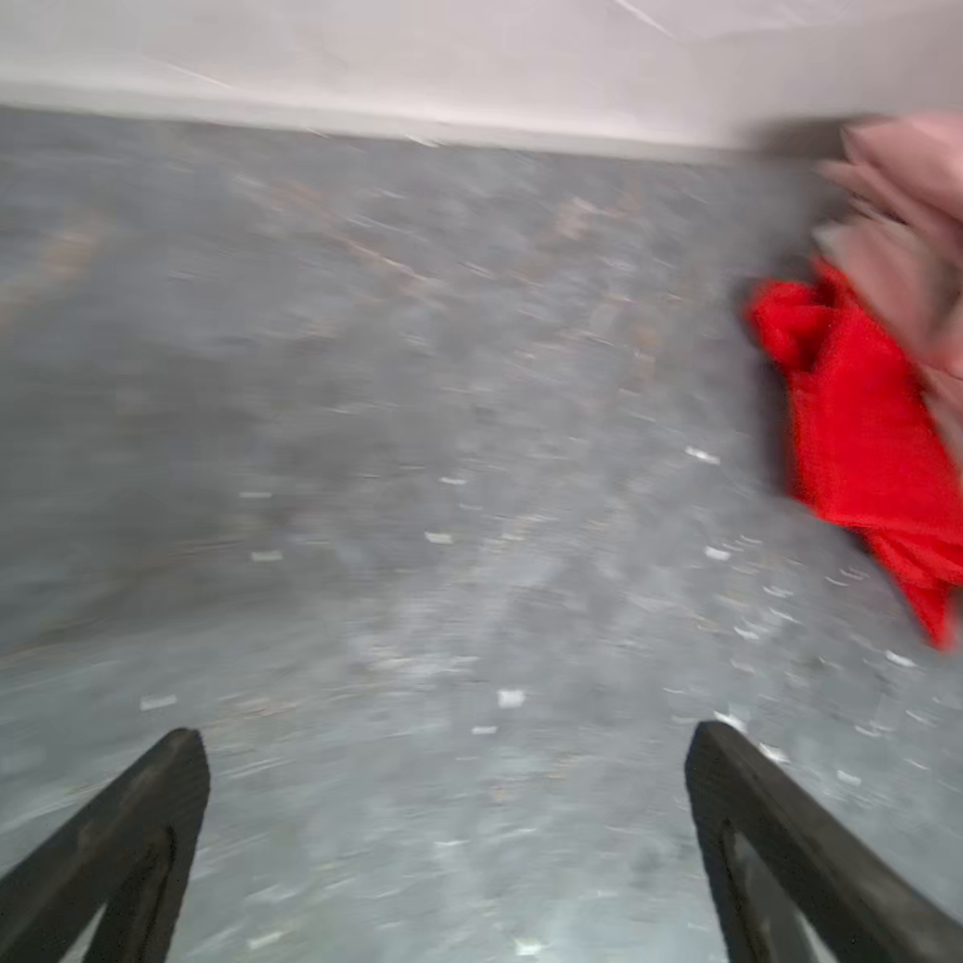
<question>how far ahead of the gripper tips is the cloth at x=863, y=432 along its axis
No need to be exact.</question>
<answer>about 21 centimeters</answer>
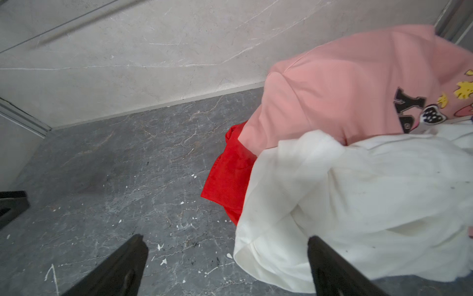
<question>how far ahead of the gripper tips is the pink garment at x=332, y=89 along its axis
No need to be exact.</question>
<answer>about 15 centimeters</answer>
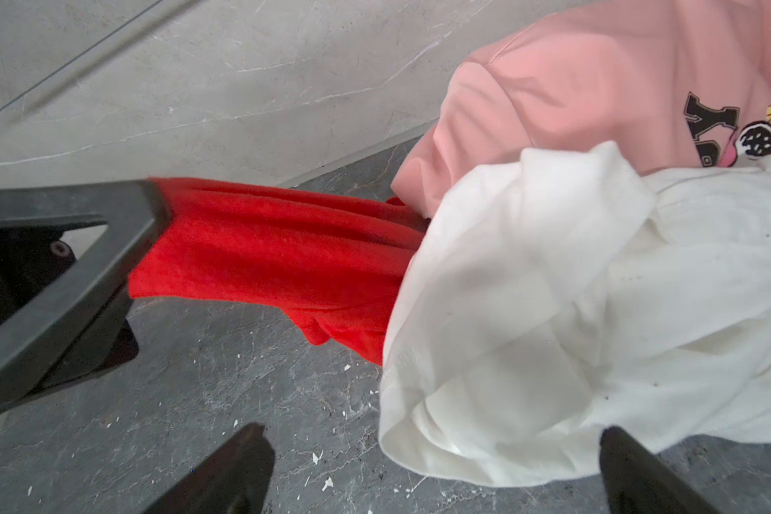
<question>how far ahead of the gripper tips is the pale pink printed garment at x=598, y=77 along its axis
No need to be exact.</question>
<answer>about 17 centimeters</answer>
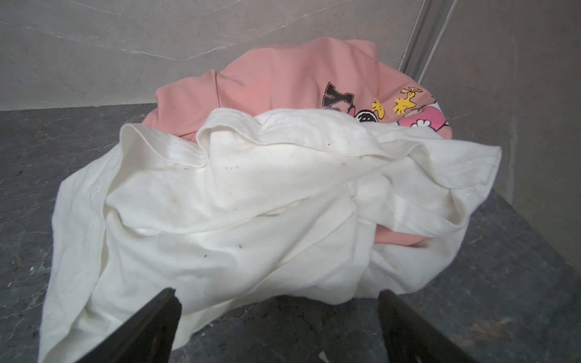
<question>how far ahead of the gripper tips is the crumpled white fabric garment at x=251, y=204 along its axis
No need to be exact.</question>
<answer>about 5 centimeters</answer>
